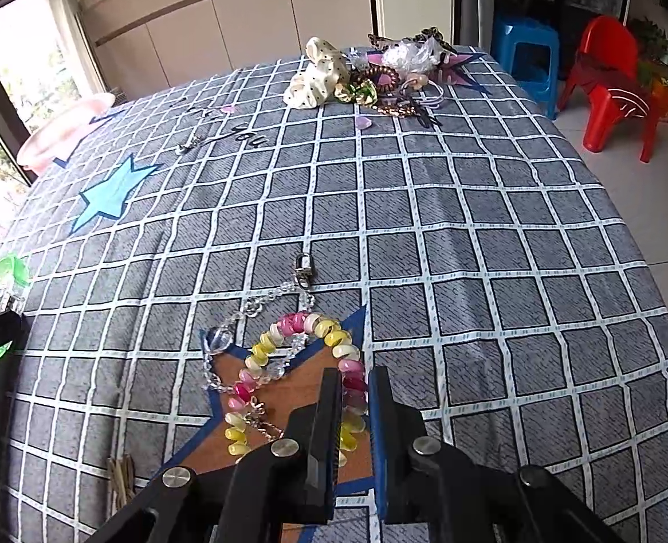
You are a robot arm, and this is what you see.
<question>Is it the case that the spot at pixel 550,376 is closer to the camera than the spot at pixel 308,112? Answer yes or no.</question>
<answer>Yes.</answer>
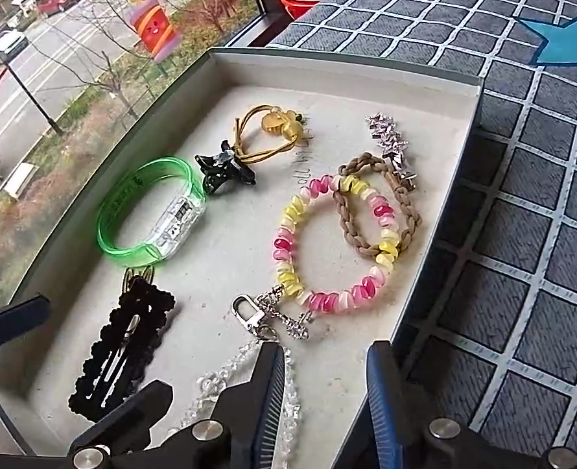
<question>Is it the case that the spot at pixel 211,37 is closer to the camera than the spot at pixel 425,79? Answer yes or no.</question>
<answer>No.</answer>
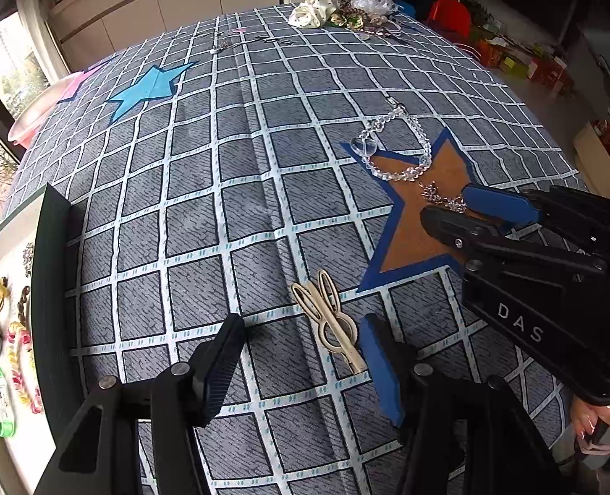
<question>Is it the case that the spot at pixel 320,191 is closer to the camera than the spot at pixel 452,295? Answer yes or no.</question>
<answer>No.</answer>
